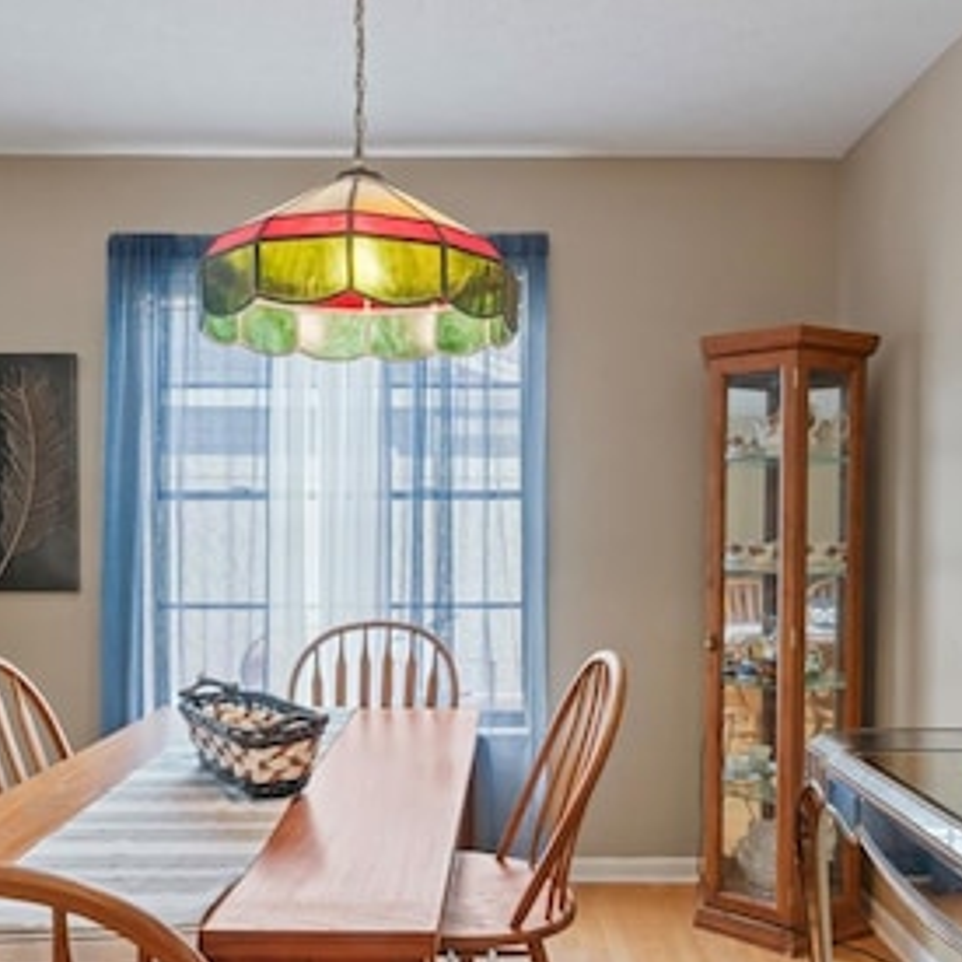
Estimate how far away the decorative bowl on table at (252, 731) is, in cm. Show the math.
Edges: (176, 705), (317, 754)
Physical size ≈ 28.9 cm
Size in pixels = √((317 − 176)² + (754 − 705)²) = 149 px
Focal length ≈ 1060 px
Distance = focal length × physical size ÷ size in pixels = 1060 × 28.9 ÷ 149 = 205.6 cm
